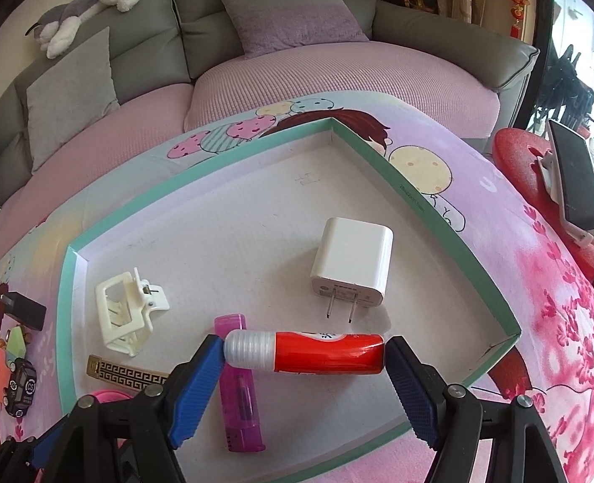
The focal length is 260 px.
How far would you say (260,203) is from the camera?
0.21 metres

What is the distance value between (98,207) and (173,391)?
304 mm

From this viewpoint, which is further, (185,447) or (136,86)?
(136,86)

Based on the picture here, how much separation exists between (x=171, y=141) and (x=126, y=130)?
239mm

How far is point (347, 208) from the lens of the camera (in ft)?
0.63

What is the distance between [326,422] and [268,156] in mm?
213

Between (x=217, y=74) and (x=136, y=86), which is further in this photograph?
(x=136, y=86)

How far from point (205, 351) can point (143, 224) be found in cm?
17.3

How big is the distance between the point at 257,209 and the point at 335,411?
154 mm

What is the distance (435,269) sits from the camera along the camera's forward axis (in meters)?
0.15

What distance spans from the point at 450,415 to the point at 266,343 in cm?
7.9

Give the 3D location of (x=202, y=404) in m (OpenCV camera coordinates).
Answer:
(-0.036, 0.061, 0.079)

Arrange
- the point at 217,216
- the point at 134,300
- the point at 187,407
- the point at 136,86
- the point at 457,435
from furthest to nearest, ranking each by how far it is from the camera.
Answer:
1. the point at 136,86
2. the point at 217,216
3. the point at 134,300
4. the point at 187,407
5. the point at 457,435

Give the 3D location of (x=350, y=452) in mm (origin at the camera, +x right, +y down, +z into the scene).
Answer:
(24, 95, 86)

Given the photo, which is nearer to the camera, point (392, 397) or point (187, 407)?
point (187, 407)

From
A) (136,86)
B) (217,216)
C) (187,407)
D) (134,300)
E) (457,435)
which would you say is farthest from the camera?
(136,86)

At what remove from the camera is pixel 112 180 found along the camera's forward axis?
29.2cm

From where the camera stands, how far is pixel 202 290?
167 mm

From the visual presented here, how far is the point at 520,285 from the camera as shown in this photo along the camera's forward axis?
0.426ft

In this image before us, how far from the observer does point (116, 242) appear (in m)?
0.21

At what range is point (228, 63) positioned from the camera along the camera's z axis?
62.5 cm

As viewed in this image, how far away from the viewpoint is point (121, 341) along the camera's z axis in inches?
5.04

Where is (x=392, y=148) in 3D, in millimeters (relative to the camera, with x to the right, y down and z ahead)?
(91, -92, 227)
